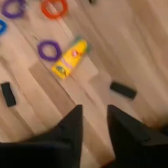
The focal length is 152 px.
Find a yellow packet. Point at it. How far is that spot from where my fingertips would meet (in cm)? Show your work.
Where the fingertips would meet: at (98, 109), depth ≈ 10.9 cm
Yellow packet: at (69, 58), depth ≈ 32.7 cm
Ahead = object depth − fingertip depth = 32.7 − 10.9 = 21.8 cm
Right of the fingertips ≈ -4.0 cm
Down from the fingertips ≈ -7.3 cm
Distance = √(ahead² + right² + down²) = √(21.8² + (-4.0)² + (-7.3)²) = 23.3 cm
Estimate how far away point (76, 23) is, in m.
0.327
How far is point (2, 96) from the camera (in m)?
0.368
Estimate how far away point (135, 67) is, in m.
0.338
